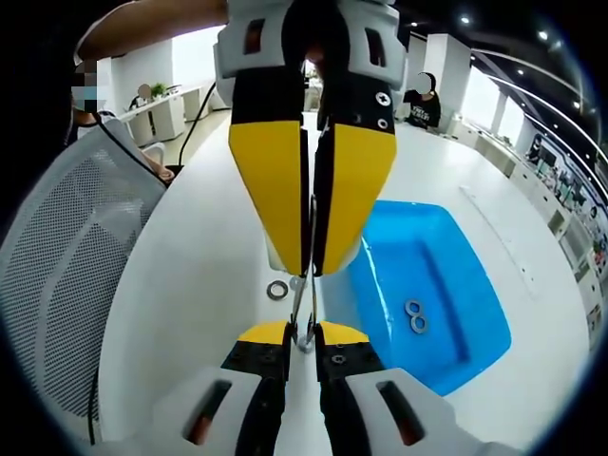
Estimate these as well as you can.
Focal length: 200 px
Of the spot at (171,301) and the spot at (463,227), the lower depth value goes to the spot at (171,301).
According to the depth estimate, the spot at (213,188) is 26.5 centimetres from the camera.
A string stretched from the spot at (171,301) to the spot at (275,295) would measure 9.8 centimetres.
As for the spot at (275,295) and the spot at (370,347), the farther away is the spot at (275,295).
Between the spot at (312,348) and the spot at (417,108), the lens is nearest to the spot at (312,348).
